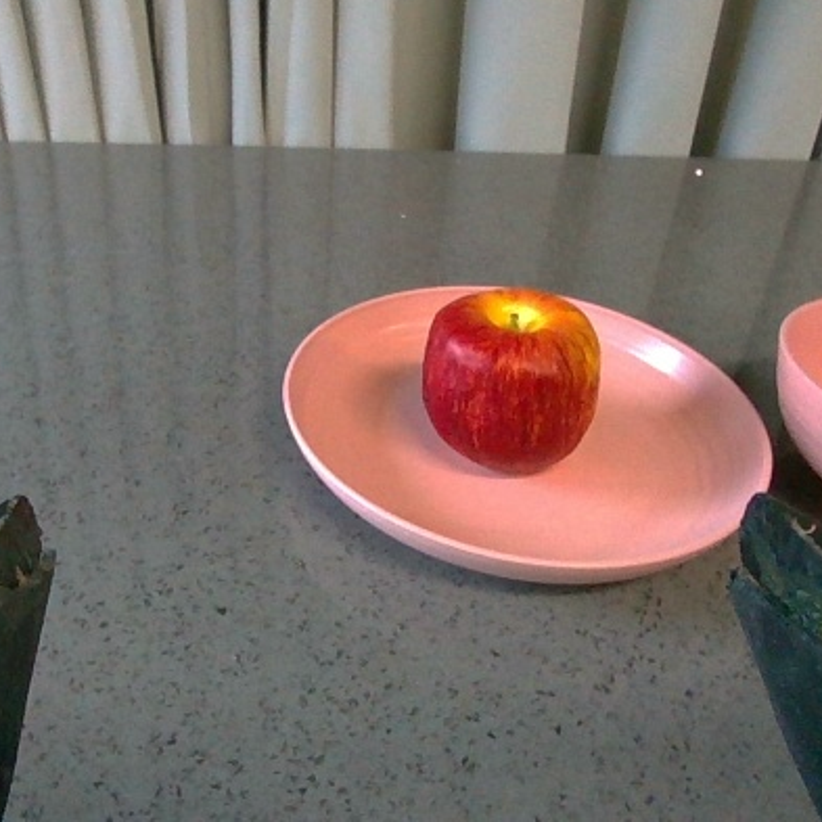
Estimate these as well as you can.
In the wrist camera image, does the plate located at (657, 486) need to be moved right or left to be at the apple?
[A] right
[B] left
B
On screen, relative to the apple, is the plate located at (657, 486) up or down?
[A] up
[B] down
B
